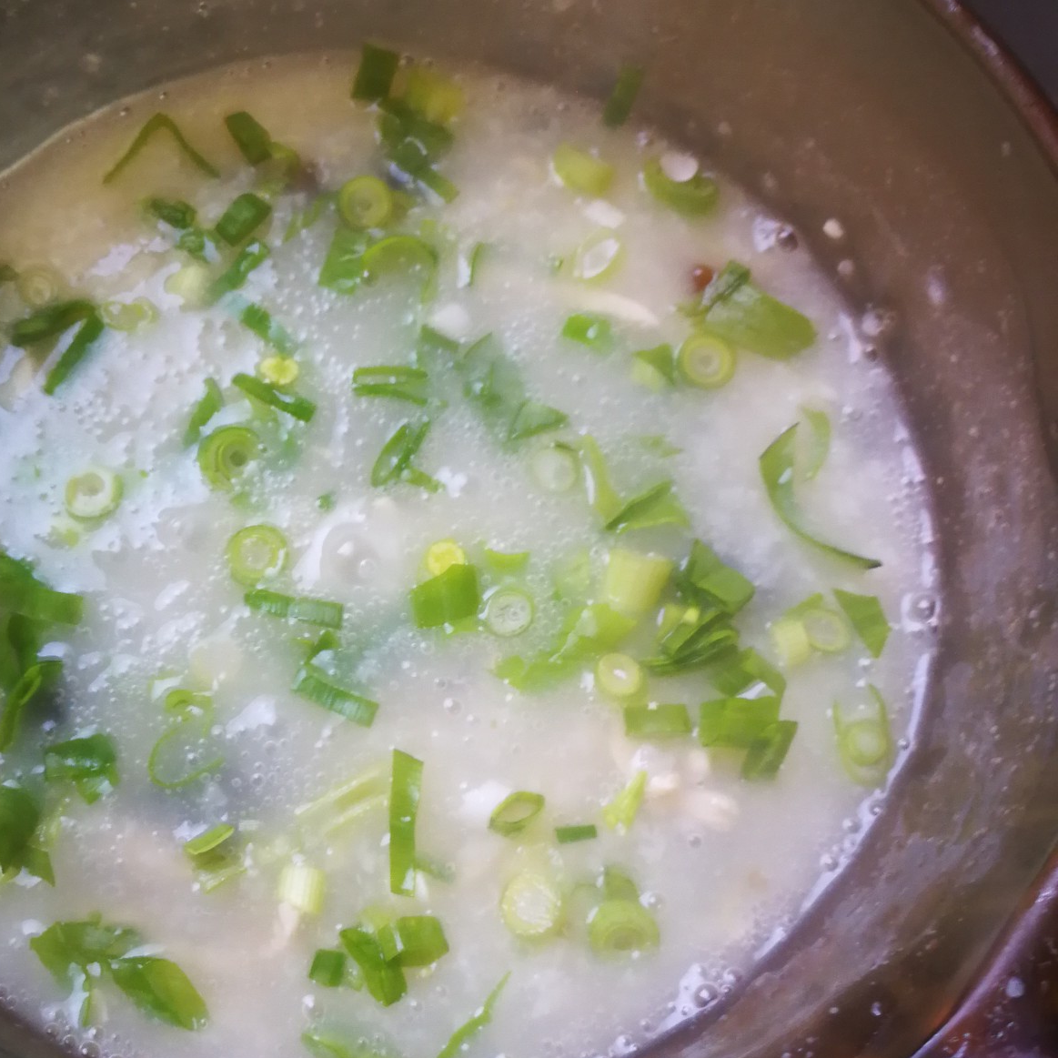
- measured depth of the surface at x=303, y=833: 27.5 centimeters.
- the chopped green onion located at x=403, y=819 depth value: 26.9 centimeters.
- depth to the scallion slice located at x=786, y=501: 29.1 centimeters.
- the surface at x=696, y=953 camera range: 27.2 centimeters.
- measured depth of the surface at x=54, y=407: 29.3 centimeters.
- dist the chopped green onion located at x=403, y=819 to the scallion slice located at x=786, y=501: 7.6 centimeters.
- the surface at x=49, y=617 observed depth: 28.1 centimeters.
